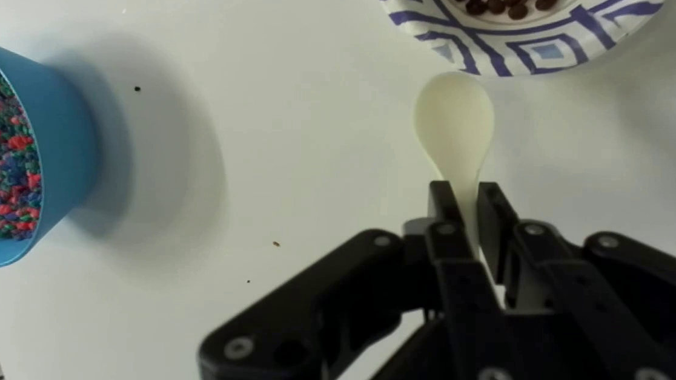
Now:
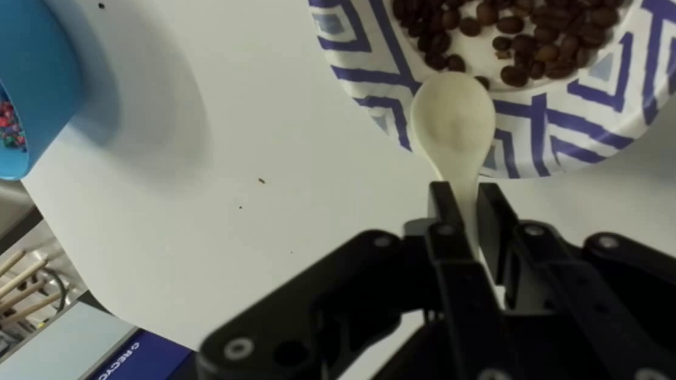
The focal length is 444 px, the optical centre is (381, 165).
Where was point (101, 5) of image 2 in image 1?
[137, 88]
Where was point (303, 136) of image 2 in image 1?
[325, 187]
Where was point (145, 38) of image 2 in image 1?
[175, 114]
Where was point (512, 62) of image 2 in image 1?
moved
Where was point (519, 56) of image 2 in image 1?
moved
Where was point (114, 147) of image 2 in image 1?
[114, 236]
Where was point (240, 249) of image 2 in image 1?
hidden
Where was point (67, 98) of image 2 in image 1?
[83, 178]
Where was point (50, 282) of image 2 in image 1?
out of view
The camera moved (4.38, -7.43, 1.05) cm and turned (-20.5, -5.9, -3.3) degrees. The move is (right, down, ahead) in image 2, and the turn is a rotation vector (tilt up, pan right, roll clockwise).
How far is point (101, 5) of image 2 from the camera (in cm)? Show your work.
Same point in image 1: (137, 88)
Lens distortion: small
Corrected for the turn = (137, 88) rotated by (20.5, 5.9, 3.3) degrees = (174, -100)
Shift in y = -100 − 5 = -105 px
Pixels from centre = -100 − 165 = -265 px
Depth = (focal length × move down − pixels from centre × move ahead) ÷ shift = (444 × (-7.43) − (-265) × 1.05) ÷ (-105) = (-3298.92 − (-278.25)) ÷ (-105) = -3020.67 ÷ (-105) = 28.8 cm
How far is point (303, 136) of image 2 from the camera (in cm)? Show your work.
Same point in image 1: (325, 187)
Lens distortion: small
Corrected for the turn = (325, 187) rotated by (20.5, 5.9, 3.3) degrees = (373, 22)
Shift in y = 22 − 136 = -114 px
Pixels from centre = 22 − 165 = -143 px
Depth = (focal length × move down − pixels from centre × move ahead) ÷ shift = (444 × (-7.43) − (-143) × 1.05) ÷ (-114) = (-3298.92 − (-150.15)) ÷ (-114) = -3148.77 ÷ (-114) = 27.6 cm
